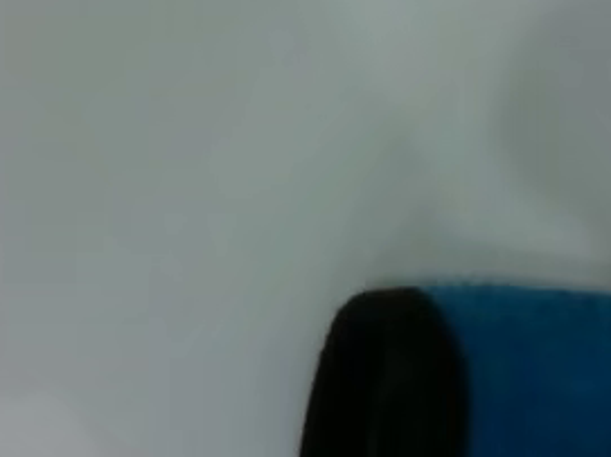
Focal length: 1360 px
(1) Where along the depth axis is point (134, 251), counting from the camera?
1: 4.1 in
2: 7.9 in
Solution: 2
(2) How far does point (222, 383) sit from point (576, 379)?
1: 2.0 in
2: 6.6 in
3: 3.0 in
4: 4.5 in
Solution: 1
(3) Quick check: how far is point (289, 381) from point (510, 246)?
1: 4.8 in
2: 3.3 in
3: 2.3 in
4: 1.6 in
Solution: 4
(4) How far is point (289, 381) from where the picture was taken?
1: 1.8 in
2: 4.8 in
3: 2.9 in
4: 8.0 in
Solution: 4
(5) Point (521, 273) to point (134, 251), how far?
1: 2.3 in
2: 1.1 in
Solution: 1
